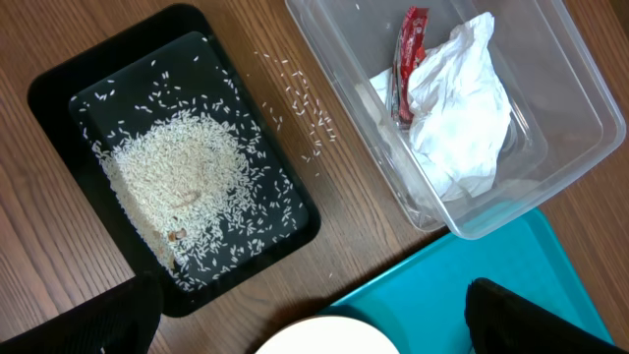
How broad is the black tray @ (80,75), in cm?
19
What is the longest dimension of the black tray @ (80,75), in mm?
275
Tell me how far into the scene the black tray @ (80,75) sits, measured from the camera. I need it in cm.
32
